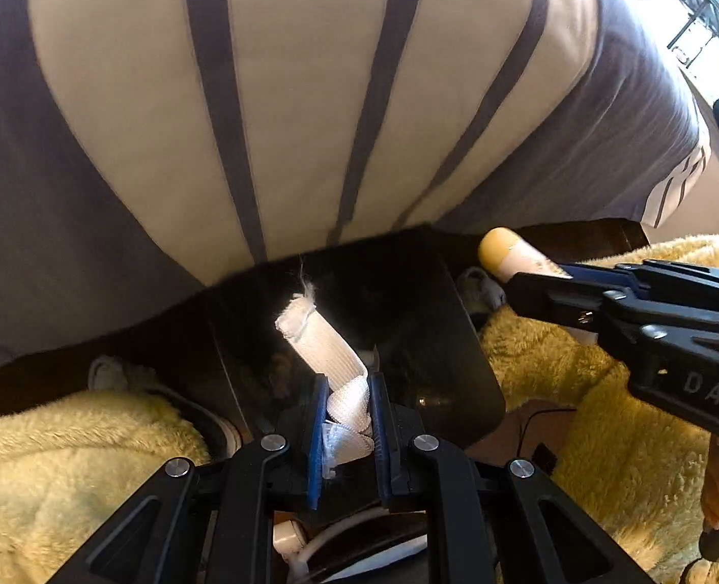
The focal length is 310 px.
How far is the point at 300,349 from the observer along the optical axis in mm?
126

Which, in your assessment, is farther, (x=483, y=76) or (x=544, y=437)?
(x=544, y=437)

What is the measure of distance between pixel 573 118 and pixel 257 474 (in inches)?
8.02

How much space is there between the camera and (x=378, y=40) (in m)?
0.07

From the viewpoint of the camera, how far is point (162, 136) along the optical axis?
7.5cm

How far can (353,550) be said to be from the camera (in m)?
0.23

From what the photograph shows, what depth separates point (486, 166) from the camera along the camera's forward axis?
164 mm

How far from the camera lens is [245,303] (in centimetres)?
20.9

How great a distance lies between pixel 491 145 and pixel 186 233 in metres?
0.16

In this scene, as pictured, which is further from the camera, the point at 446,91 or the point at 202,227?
the point at 202,227

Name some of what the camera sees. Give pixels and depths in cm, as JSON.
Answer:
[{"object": "tube", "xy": [508, 254], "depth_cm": 12.0}, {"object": "black bin", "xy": [457, 333], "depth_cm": 23.7}]

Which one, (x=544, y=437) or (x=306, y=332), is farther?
(x=544, y=437)

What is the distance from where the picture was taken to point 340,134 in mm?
109

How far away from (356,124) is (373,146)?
0.057ft

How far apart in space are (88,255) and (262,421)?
147 millimetres

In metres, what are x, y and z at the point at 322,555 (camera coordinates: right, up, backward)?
(-0.040, -0.303, -0.265)

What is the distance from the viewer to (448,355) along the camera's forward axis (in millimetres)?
231

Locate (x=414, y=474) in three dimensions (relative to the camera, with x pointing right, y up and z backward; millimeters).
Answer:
(14, -45, -68)
